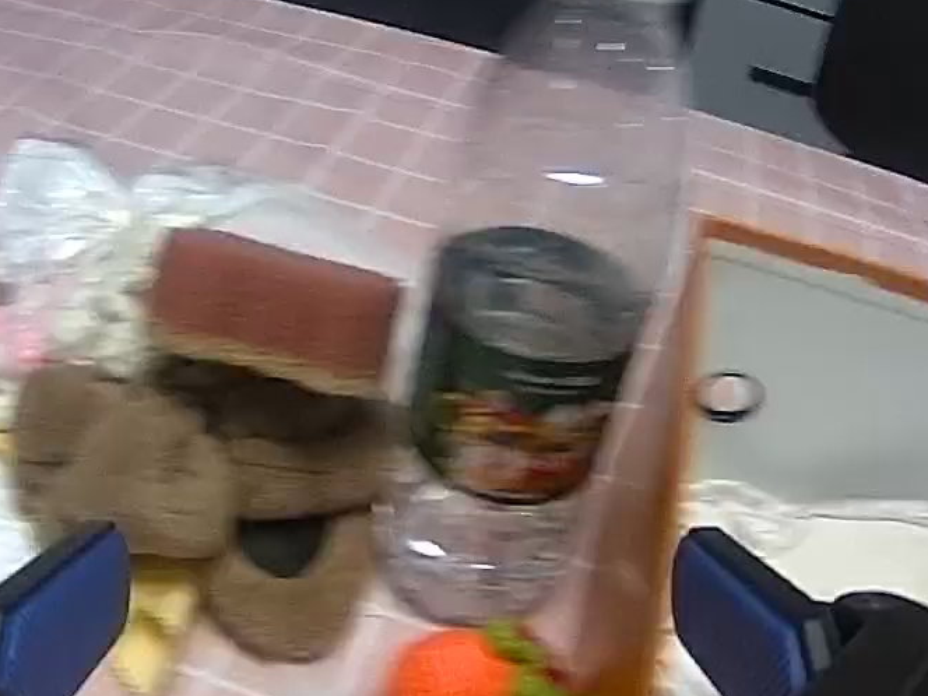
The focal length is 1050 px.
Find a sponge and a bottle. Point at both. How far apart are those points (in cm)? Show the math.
Sponge: pixel (273, 308), depth ≈ 27.4 cm
Bottle: pixel (561, 259), depth ≈ 24.3 cm
Difference across the image ≈ 7.2 cm
Depth difference = 27.4 − 24.3 = 3.1 cm
Total distance = √(difference across the image² + depth difference²) = √(7.2² + 3.1²) = 7.8 cm
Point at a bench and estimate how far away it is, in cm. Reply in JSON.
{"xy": [140, 77], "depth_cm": 60.9}
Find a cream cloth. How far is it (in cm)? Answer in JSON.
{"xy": [882, 538], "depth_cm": 33.6}
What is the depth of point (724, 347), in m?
0.351
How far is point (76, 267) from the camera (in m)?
0.384
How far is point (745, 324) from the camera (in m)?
0.344
